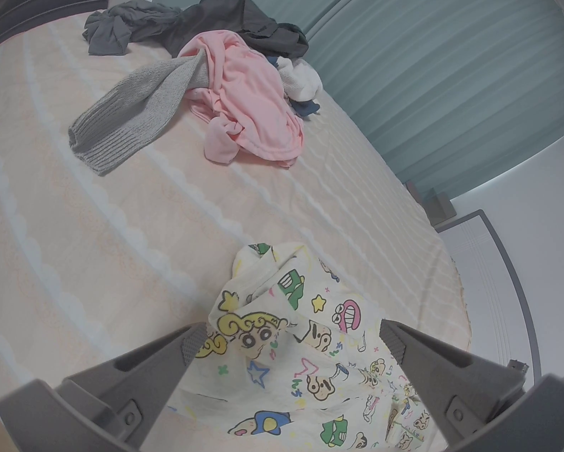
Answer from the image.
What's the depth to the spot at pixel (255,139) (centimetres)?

23.8

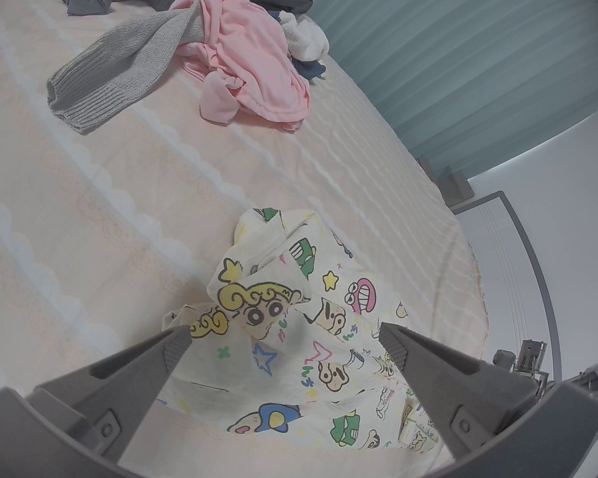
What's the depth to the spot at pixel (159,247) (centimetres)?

12.6

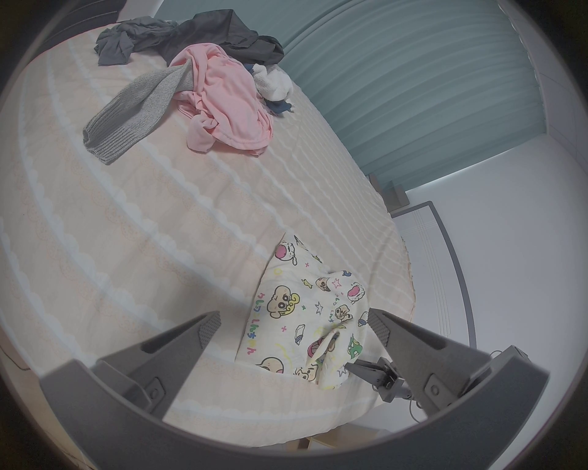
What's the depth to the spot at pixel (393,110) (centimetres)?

94.5

